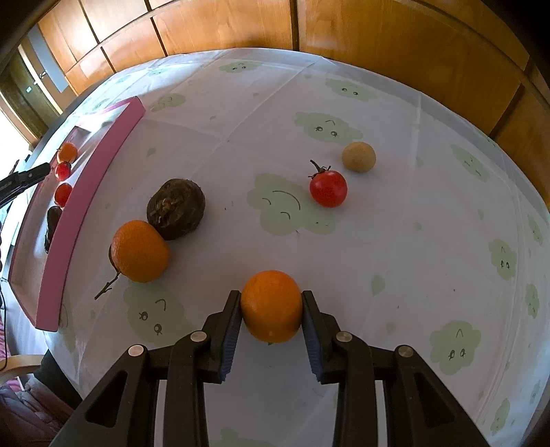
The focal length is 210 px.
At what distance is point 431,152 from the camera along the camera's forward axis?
0.159 m

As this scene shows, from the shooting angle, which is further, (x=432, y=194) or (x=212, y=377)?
(x=432, y=194)

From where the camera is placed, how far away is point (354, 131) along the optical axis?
0.562ft

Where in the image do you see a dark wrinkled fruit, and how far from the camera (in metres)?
(176,213), 0.127 metres

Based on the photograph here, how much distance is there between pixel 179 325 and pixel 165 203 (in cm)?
8.1

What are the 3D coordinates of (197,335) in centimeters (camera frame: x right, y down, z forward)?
(-3.0, 3.8, 7.6)

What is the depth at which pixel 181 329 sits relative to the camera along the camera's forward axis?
0.397 feet

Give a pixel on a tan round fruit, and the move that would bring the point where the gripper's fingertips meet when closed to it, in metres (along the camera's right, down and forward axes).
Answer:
(358,156), offset (0.065, -0.100, 0.012)

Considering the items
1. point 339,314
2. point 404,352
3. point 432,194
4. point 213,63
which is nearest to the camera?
point 404,352

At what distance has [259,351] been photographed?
0.115 meters

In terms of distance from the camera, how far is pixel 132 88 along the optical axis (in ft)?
0.871

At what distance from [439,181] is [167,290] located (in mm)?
249

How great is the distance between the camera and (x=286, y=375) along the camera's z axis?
0.108m

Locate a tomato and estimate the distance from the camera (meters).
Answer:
[328, 187], 0.132 meters

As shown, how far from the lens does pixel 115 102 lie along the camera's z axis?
0.256m

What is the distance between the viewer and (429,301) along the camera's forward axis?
11.6cm

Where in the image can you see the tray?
(78, 198)

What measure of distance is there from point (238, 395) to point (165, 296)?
0.081 metres

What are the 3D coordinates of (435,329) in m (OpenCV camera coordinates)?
(0.118, 0.064, 0.108)

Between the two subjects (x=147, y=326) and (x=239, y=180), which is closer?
(x=147, y=326)

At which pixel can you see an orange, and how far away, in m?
(272, 306), 0.098 m

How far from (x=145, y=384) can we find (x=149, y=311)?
0.282 feet
